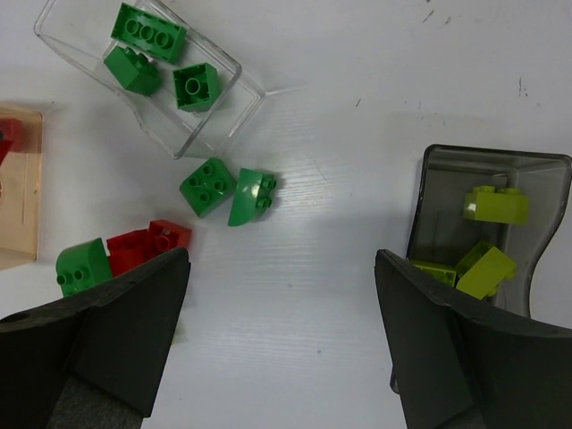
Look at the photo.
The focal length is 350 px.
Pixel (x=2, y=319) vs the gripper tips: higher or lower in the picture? Lower.
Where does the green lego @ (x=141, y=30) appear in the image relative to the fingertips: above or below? Above.
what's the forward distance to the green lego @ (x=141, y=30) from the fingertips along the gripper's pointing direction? Roughly 227 millimetres.
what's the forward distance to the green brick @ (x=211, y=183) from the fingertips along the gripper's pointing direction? Roughly 123 millimetres.
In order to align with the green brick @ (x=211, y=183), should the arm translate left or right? Left.
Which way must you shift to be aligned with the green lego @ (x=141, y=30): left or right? Left.
